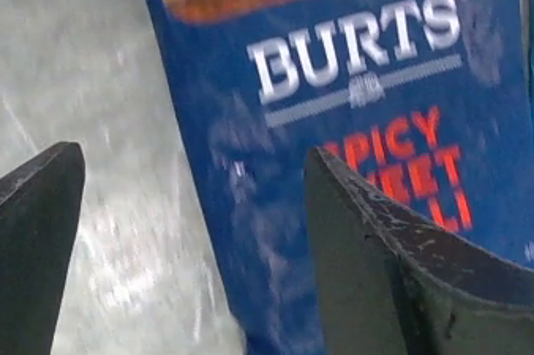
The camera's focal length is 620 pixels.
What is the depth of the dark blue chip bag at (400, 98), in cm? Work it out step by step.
Physical size ≈ 13.0 cm
Opposite edges: (188, 155), (524, 65)
Size in pixels = √((524 - 188)² + (155 - 65)²) = 348 px
Depth = focal length × physical size / size in pixels = 620 × 13.0 / 348 = 23.2 cm
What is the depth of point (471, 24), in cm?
22.2
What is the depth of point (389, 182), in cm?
22.8
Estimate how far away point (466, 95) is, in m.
0.23
